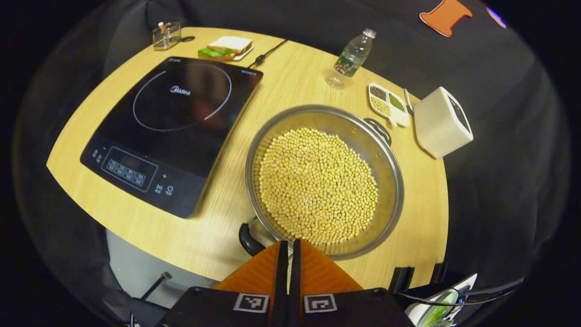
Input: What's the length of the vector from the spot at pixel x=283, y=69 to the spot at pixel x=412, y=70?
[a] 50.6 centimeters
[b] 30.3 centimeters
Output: a
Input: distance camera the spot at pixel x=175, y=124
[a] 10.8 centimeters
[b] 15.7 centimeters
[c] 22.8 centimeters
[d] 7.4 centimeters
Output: c
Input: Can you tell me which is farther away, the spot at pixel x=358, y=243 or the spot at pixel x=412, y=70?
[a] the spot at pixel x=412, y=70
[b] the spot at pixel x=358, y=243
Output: a
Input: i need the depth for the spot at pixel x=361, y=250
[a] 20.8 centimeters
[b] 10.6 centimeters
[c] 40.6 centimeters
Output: a
